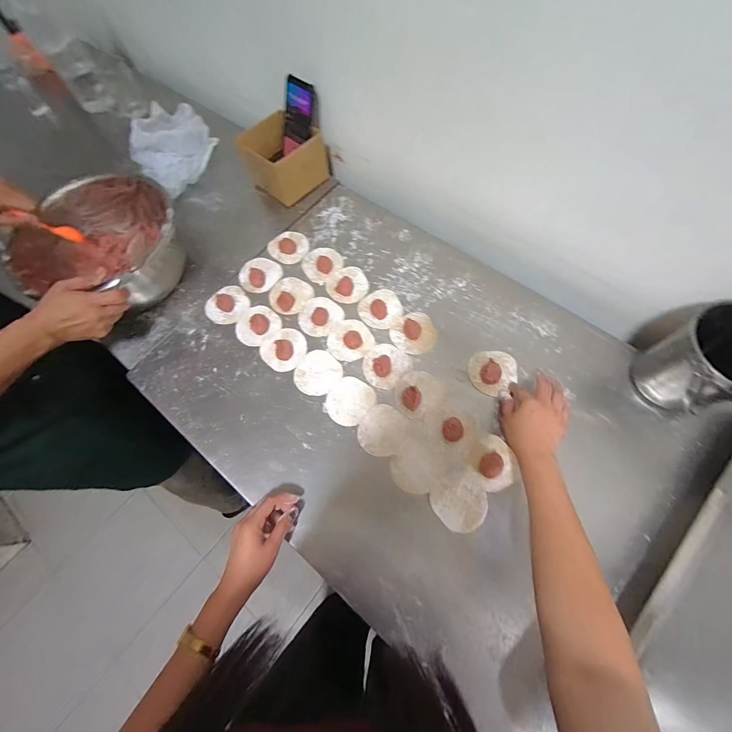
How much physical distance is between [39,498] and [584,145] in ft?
6.459

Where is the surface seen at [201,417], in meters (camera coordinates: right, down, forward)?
(-0.286, 0.089, 0.556)

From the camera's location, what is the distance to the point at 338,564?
1.517 feet

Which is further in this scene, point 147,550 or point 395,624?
point 147,550

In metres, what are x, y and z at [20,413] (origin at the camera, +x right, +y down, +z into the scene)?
(-0.553, 0.076, 0.513)

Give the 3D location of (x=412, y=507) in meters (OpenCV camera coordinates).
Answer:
(0.070, 0.214, 0.484)

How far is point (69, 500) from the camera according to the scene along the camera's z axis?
48.17 inches

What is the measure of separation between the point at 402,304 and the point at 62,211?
25.81 inches

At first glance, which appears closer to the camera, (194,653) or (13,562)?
(194,653)

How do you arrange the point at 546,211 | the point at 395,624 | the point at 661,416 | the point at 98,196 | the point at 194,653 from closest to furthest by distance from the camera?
1. the point at 194,653
2. the point at 395,624
3. the point at 661,416
4. the point at 98,196
5. the point at 546,211

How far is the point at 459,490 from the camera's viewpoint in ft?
1.601

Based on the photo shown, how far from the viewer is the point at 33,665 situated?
1183mm

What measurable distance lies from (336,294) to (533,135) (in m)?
0.562

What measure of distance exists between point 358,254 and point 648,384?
0.565 m

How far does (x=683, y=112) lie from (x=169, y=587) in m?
2.026

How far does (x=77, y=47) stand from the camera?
78.5 centimetres

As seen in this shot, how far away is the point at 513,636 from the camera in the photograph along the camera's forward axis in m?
0.419

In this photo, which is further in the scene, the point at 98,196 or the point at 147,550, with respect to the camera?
the point at 147,550

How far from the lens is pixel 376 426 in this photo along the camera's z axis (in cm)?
53.3

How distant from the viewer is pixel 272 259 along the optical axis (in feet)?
2.173

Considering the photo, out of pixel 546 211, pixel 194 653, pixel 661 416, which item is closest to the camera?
pixel 194 653

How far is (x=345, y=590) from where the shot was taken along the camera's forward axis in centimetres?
44.8

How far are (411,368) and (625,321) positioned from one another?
19.47 inches
